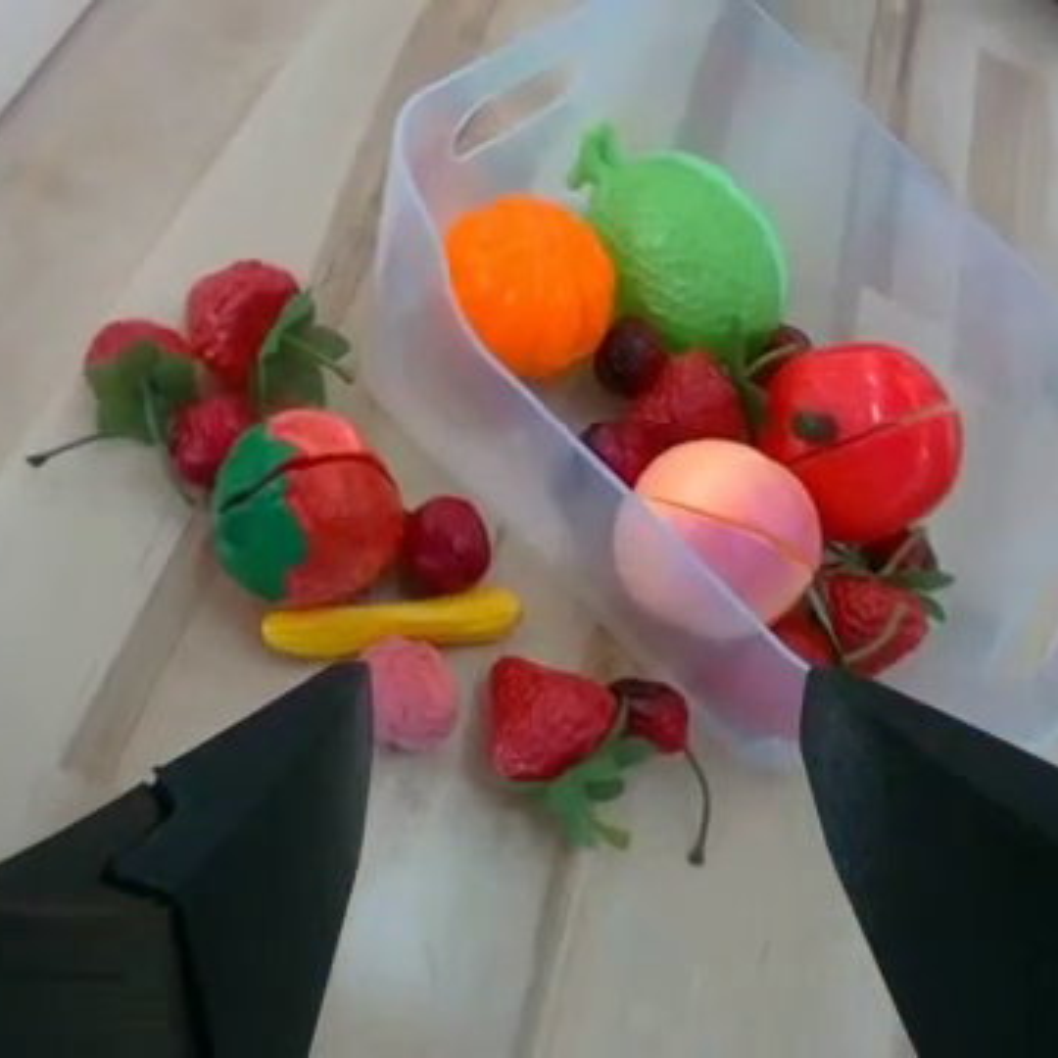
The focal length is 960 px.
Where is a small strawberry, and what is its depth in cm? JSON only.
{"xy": [213, 421], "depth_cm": 23.2}
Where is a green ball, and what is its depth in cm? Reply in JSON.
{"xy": [689, 236], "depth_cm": 27.7}
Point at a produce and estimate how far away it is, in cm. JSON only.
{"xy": [533, 268], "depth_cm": 25.8}
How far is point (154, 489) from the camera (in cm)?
23.9
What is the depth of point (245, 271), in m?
0.239
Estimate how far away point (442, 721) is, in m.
0.222
